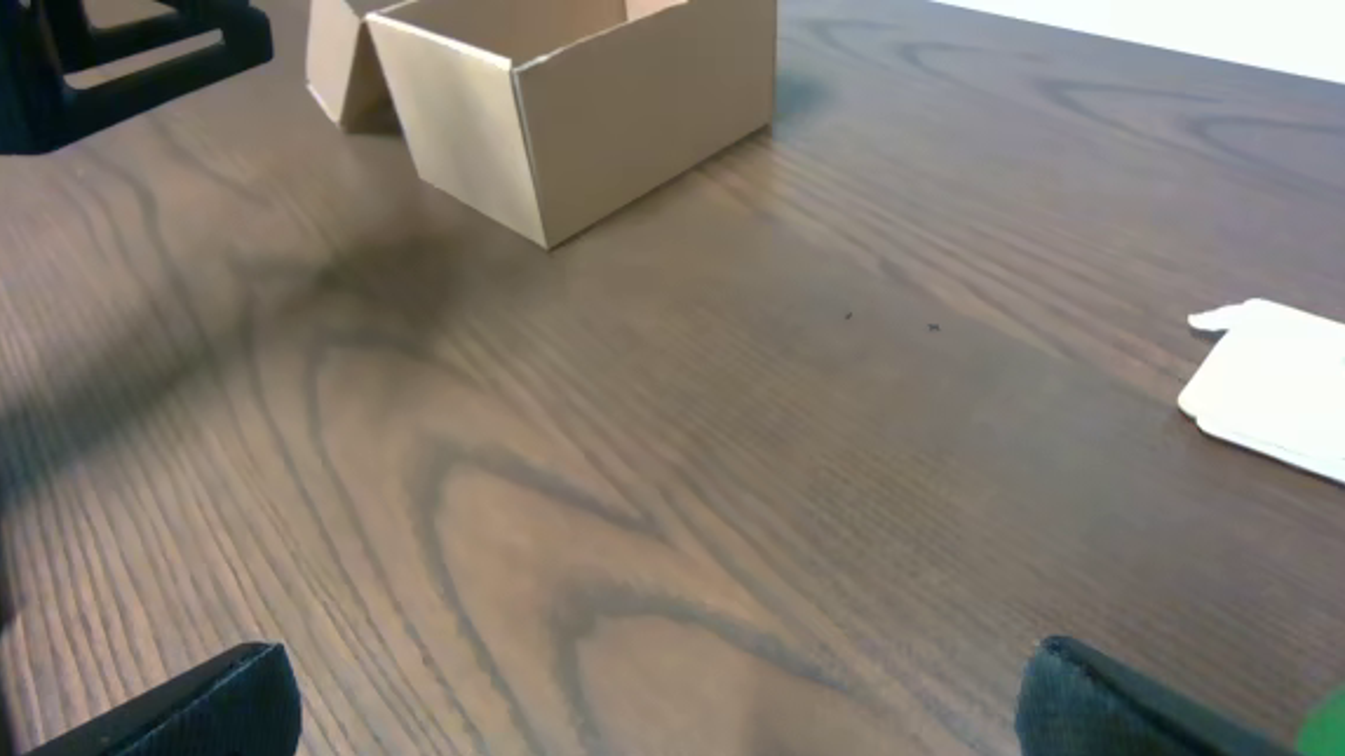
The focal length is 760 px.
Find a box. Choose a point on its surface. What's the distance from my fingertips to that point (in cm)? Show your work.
Where the fingertips would meet: pixel (650, 699), depth ≈ 9.5 cm
Box: pixel (569, 97), depth ≈ 36.9 cm
Ahead = object depth - fingertip depth = 36.9 - 9.5 = 27.4 cm
Right of the fingertips ≈ -4.0 cm
Down from the fingertips ≈ -19.1 cm
Total distance = sqrt(ahead^2 + right^2 + down^2) = sqrt(27.4^2 + (-4.0)^2 + (-19.1)^2) = 33.6 cm
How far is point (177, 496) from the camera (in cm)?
31.2
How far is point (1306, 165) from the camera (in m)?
0.41
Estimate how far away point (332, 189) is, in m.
0.49
